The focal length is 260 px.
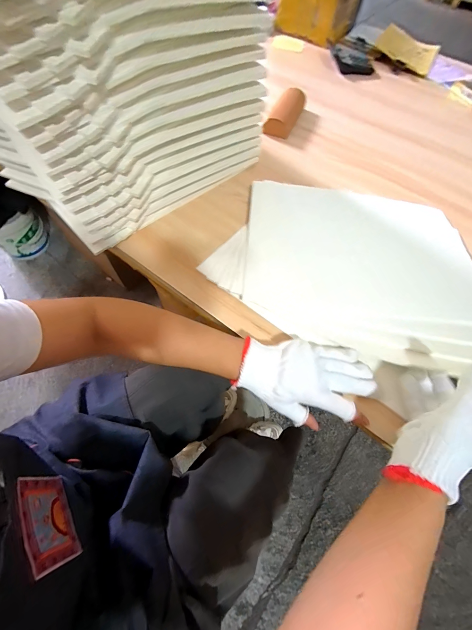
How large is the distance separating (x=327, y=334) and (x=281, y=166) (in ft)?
1.297

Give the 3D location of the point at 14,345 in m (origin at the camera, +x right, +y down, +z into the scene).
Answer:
(-0.198, 0.028, 0.237)

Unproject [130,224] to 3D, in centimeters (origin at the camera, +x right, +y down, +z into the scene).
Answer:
(-17.4, -15.1, 43.8)

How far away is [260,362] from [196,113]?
0.375 metres

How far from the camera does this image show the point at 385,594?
199mm

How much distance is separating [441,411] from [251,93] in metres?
0.517

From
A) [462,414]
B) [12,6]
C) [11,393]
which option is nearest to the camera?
[12,6]

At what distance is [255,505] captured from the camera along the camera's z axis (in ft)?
1.237

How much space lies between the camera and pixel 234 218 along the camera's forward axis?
1.625 ft

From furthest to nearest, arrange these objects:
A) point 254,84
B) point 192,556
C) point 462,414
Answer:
point 254,84 > point 192,556 > point 462,414

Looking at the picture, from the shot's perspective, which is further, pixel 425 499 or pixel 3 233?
pixel 3 233

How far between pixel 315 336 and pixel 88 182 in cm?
37.0

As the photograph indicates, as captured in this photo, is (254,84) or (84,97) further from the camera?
(254,84)

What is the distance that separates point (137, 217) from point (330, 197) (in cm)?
34.6

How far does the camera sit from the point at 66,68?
0.799ft

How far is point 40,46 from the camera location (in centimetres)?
22.1

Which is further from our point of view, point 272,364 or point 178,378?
point 178,378

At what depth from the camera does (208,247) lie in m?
0.457

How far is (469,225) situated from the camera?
1.710 feet

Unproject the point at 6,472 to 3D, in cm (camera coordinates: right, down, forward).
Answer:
(-20.2, 13.9, 23.2)

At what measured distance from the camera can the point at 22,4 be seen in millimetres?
194

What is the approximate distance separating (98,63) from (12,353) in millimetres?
290

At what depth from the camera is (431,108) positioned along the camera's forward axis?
0.721 m
